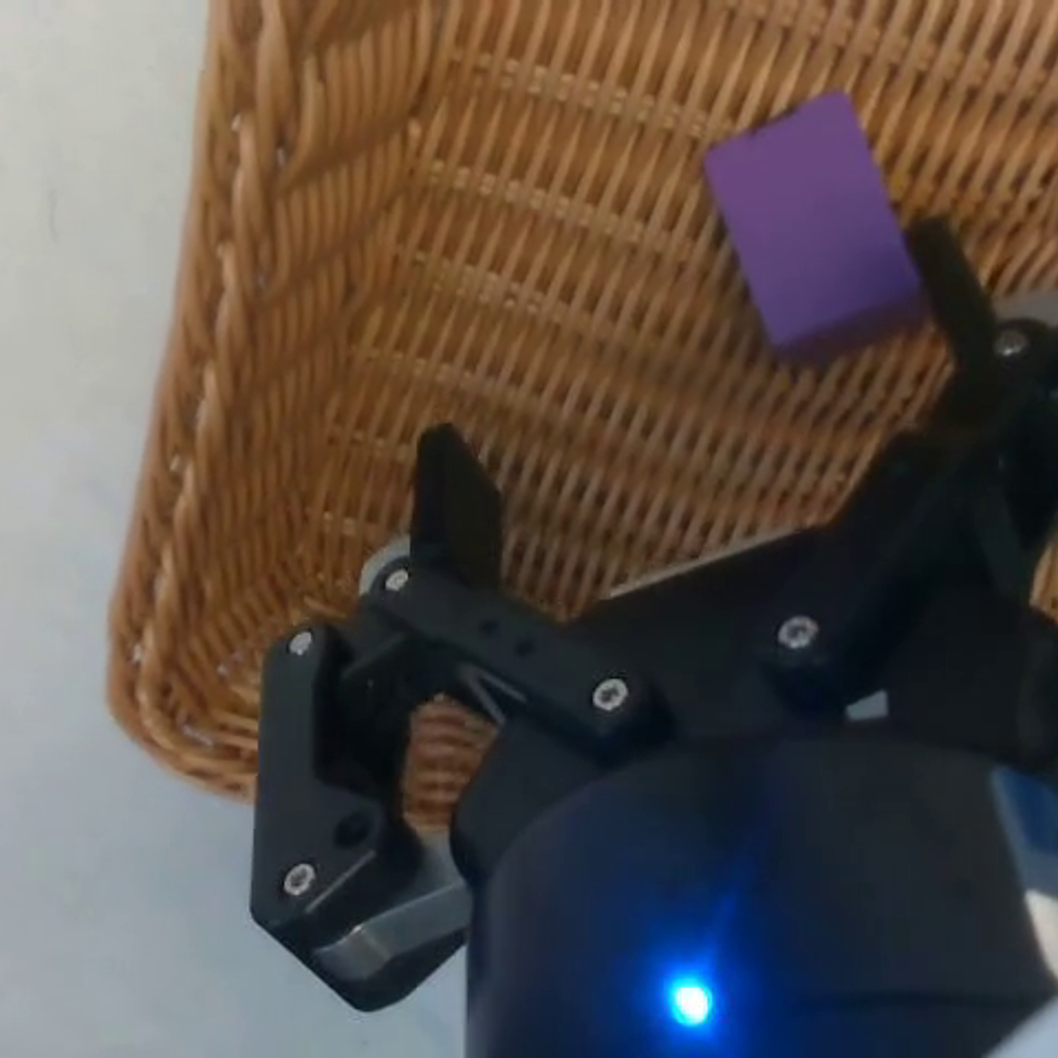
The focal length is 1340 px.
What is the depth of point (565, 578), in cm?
36.1
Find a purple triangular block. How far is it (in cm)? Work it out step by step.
Location: (814, 223)
Opposite edges: (739, 261), (889, 203)
Apparent size = √((889 − 739)² + (261 − 203)²) = 161 px
Physical size ≈ 3.0 cm
Depth = focal length × physical size / apparent size = 1340 × 3.0 / 161 = 25.0 cm
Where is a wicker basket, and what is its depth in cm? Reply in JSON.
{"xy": [245, 333], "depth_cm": 26.4}
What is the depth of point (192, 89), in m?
0.292
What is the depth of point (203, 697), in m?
0.340
